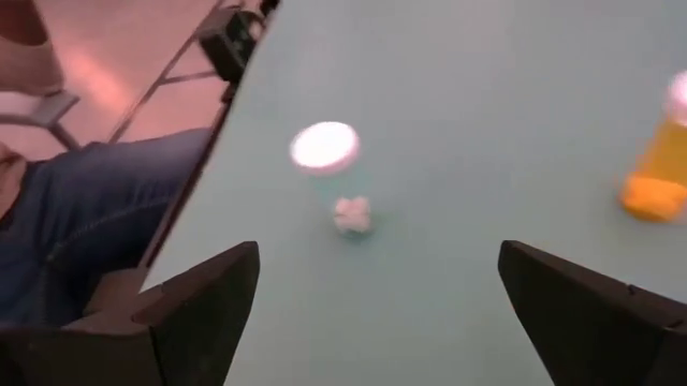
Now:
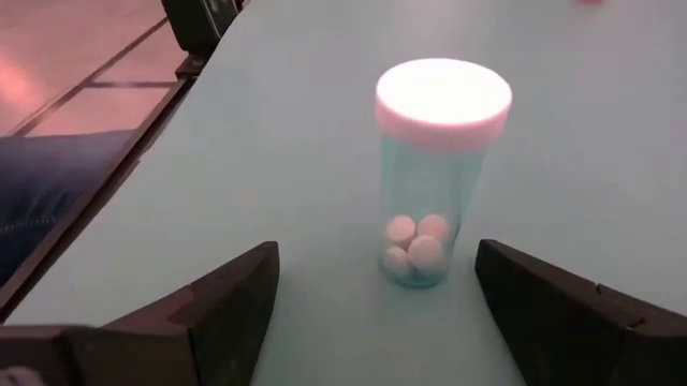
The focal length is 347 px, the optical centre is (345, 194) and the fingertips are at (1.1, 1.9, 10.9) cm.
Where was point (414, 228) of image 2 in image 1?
[350, 204]
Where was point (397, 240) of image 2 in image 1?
[341, 212]
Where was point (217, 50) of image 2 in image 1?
[243, 81]
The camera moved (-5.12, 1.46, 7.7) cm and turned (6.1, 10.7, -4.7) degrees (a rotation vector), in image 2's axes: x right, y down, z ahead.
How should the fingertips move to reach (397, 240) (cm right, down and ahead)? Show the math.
In image 1: (341, 212)
Lens distortion: small
Corrected for the turn = (341, 212) rotated by (-6.1, -10.7, 4.7) degrees = (272, 247)
Disparity in x = 272 - 397 = -125 px
Pixels from centre = 272 - 345 = -73 px
Depth = (focal length × move right - pixels from centre × move ahead) / disparity = (347 × (-5.12) - (-73) × 7.7) / (-125) = (-1776.64 - (-562.1)) / (-125) = -1214.54 / (-125) = 9.7 cm
Right of the camera = (x - centre x) × depth / focal length = (397 - 345) × 9.7 / 347 = 1.5 cm
Down from the camera = (y - centre y) × depth / focal length = (240 - 194) × 9.7 / 347 = 1.3 cm
Offset = (right, down, depth) - fingertips = (1.5, 1.3, 9.7) - (1.1, 1.9, 10.9) = (0.4, -0.6, -1.2) cm
Between the fingers? yes
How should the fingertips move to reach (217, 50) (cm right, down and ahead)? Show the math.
In image 1: (243, 81)
Lens distortion: small
Corrected for the turn = (243, 81) rotated by (-6.1, -10.7, 4.7) degrees = (181, 103)
Disparity in y = 103 - 50 = 53 px
Pixels from centre = 103 - 194 = -91 px
Depth = (focal length × move down - pixels from centre × move ahead) / disparity = (347 × 1.46 - (-91) × 7.7) / 53 = (506.62 - (-700.7)) / 53 = 1207.32 / 53 = 22.8 cm
Right of the camera = (x - centre x) × depth / focal length = (217 - 345) × 22.8 / 347 = -8.4 cm
Down from the camera = (y - centre y) × depth / focal length = (50 - 194) × 22.8 / 347 = -9.5 cm
Offset = (right, down, depth) - fingertips = (-8.4, -9.5, 22.8) - (1.1, 1.9, 10.9) = (-9.5, -11.4, 11.9) cm
Between the fingers? no
